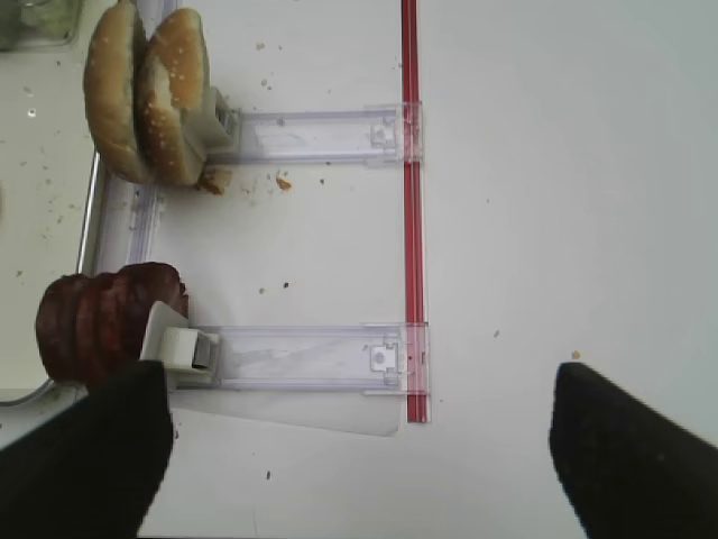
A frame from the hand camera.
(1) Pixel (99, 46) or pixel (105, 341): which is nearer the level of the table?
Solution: pixel (105, 341)
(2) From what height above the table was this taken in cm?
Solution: 30.5 cm
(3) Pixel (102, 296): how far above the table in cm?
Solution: 6.2 cm
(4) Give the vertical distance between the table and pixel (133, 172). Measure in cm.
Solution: 6.0 cm
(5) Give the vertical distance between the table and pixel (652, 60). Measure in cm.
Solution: 0.0 cm
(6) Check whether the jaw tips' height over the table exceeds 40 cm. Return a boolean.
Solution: false
